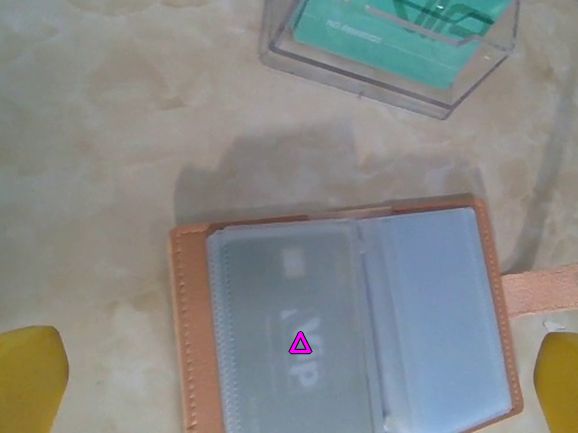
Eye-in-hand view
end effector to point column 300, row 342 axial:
7 cm
